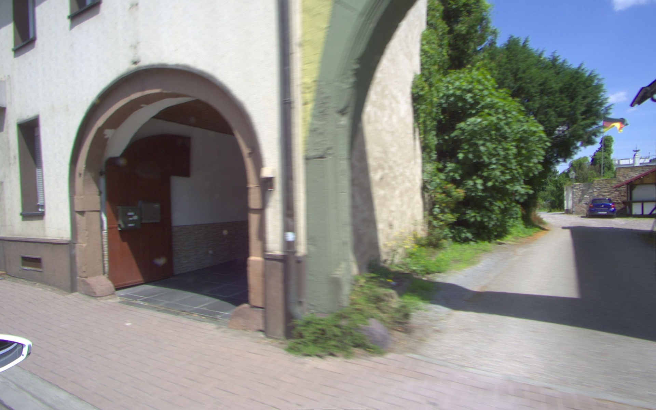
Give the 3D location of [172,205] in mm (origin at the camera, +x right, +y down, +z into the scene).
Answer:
(-3365, -111, 7227)

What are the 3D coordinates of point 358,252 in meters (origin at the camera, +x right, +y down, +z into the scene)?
(0.42, 0.55, 4.68)

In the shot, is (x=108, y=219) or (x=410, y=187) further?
(x=410, y=187)

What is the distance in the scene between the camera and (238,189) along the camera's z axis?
8947mm

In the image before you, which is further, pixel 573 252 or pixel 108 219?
pixel 573 252

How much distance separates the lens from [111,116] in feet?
16.9

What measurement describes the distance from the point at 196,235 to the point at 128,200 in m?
1.79

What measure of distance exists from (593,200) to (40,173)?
32.3 metres

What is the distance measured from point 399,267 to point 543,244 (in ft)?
21.5

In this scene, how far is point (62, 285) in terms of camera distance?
18.8ft

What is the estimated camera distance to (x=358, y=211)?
4.72m

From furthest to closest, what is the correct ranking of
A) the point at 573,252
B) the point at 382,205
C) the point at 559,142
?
the point at 559,142 > the point at 573,252 > the point at 382,205

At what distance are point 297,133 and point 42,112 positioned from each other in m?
5.63

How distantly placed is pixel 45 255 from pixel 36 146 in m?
2.30

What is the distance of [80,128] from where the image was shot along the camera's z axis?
5450 mm

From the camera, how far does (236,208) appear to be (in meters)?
8.83

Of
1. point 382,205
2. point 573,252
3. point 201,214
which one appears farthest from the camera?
point 573,252

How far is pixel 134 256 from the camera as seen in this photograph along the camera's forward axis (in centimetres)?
631

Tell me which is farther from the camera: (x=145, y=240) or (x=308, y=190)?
(x=145, y=240)

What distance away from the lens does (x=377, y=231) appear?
544cm

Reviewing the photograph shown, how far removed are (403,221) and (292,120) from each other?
4.22m

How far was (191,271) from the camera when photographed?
7513 millimetres

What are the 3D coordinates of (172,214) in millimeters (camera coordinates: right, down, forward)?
(-3364, 59, 7222)
